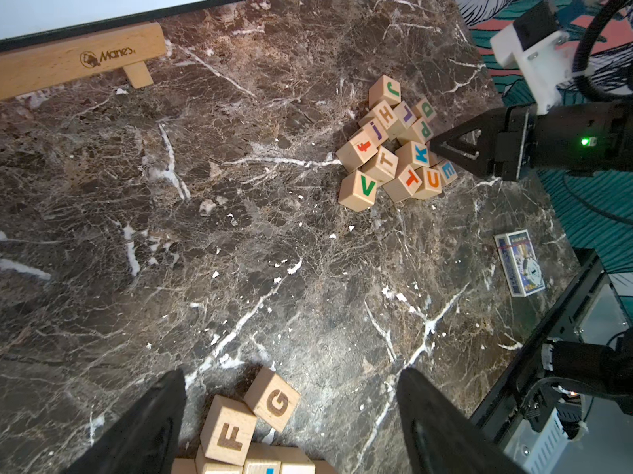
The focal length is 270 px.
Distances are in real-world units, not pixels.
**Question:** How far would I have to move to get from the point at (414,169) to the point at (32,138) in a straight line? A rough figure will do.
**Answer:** 0.39 m

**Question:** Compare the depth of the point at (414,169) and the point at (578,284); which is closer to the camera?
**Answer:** The point at (414,169)

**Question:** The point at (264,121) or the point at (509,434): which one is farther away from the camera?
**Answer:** The point at (509,434)

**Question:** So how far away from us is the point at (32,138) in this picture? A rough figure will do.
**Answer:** 0.18 m

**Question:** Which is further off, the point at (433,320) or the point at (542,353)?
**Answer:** The point at (542,353)

